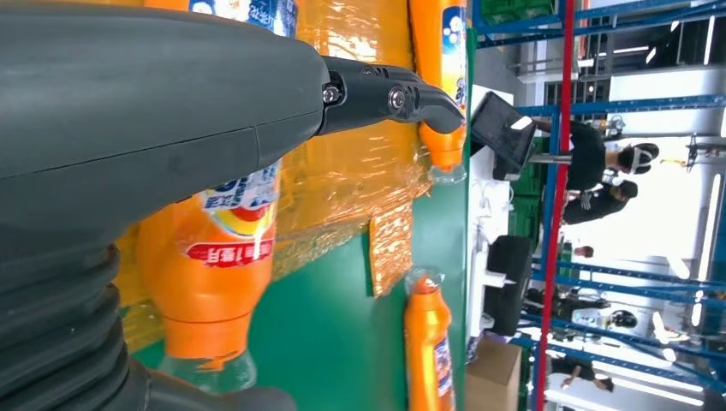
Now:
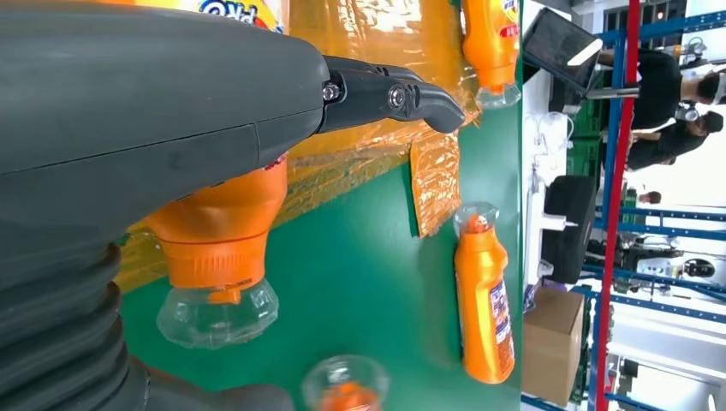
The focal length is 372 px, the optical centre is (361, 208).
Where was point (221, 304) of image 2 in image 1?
[210, 372]
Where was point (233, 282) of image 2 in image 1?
[221, 355]
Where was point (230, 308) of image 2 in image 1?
[218, 376]
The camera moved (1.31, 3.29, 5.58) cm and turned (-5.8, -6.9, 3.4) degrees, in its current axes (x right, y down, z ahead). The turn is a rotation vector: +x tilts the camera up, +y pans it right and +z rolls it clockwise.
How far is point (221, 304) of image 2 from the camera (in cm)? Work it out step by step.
Same point in image 1: (210, 372)
Lens distortion: small
With the camera's turn undone = (210, 372) rotated by (5.8, 6.9, -3.4) degrees = (273, 330)
Shift in x = 273 - 221 = 52 px
Pixels from centre = 273 - 361 = -88 px
Depth = (focal length × move right - pixels from centre × move ahead) / shift = (372 × 1.31 - (-88) × 5.58) / 52 = (487.32 - (-491.04)) / 52 = 978.36 / 52 = 18.8 cm
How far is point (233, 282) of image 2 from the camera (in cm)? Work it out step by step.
Same point in image 1: (221, 355)
Lens distortion: small
With the camera's turn undone = (221, 355) rotated by (5.8, 6.9, -3.4) degrees = (281, 315)
Shift in x = 281 - 233 = 48 px
Pixels from centre = 281 - 361 = -80 px
Depth = (focal length × move right - pixels from centre × move ahead) / shift = (372 × 1.31 - (-80) × 5.58) / 48 = (487.32 - (-446.4)) / 48 = 933.72 / 48 = 19.5 cm
